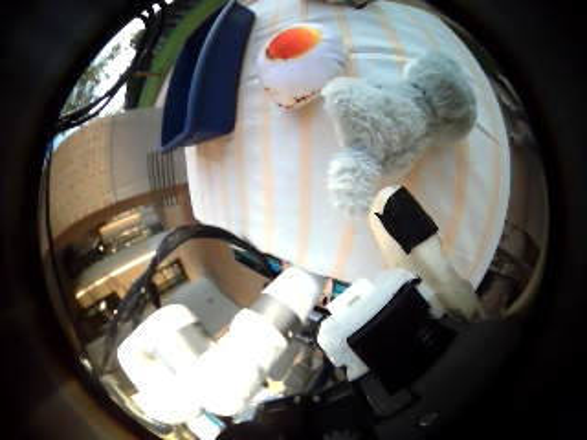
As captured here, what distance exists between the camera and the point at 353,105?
65 mm

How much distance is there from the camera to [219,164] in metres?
0.27

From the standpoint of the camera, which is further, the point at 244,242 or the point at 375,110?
the point at 244,242

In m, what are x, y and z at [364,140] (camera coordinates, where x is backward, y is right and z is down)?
(-0.076, 0.046, -0.049)

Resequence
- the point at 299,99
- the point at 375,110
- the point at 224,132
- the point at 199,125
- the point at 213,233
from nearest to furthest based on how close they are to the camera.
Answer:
the point at 375,110, the point at 299,99, the point at 199,125, the point at 224,132, the point at 213,233

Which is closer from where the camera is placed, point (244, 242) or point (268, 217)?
point (268, 217)

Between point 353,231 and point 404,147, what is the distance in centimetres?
11.9

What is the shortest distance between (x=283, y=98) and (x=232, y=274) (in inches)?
104.34

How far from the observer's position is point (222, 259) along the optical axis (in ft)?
7.42

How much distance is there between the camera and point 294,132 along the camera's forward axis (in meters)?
0.17

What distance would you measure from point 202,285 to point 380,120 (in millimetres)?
4531

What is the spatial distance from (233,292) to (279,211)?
309.1 cm

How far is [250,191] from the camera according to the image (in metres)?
0.24

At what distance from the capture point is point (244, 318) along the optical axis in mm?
169

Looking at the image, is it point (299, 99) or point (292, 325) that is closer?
point (299, 99)

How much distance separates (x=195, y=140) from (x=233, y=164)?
0.325ft

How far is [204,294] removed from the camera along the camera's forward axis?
2.95 meters

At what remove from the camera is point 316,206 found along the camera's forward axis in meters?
0.18

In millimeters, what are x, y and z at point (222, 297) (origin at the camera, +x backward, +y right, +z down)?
(-2953, -1755, 2060)

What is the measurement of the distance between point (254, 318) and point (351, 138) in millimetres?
238

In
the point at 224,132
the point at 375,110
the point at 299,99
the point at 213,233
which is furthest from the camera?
the point at 213,233

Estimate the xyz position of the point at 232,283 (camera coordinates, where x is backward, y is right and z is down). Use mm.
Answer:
(-2414, -1179, 1306)

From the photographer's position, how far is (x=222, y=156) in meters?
0.26
